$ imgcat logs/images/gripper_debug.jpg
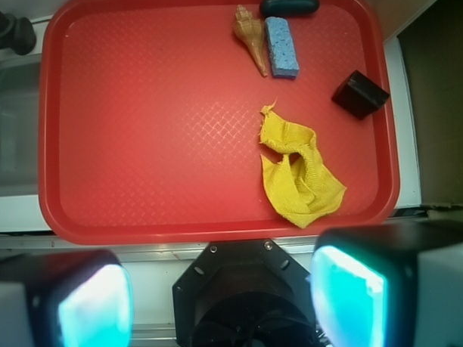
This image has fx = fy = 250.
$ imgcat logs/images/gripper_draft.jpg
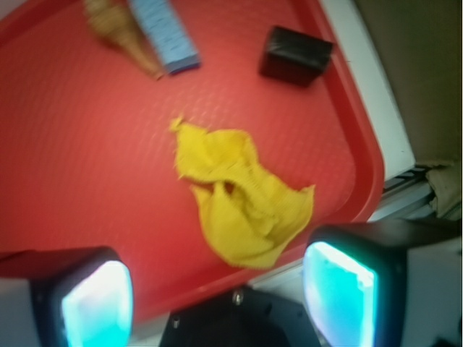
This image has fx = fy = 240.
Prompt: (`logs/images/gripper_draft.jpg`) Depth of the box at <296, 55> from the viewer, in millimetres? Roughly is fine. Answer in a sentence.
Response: Judging by eye, the box at <296, 55> is 167 millimetres from the camera.

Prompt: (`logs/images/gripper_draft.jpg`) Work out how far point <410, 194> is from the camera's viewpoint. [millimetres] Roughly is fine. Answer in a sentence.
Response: From where the picture was taken, point <410, 194> is about 213 millimetres away.

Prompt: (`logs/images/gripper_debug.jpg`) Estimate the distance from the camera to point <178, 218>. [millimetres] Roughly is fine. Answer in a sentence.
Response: Point <178, 218> lies at roughly 283 millimetres from the camera.

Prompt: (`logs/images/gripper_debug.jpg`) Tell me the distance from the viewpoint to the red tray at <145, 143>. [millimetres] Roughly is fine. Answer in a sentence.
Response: The red tray at <145, 143> is at a depth of 287 millimetres.

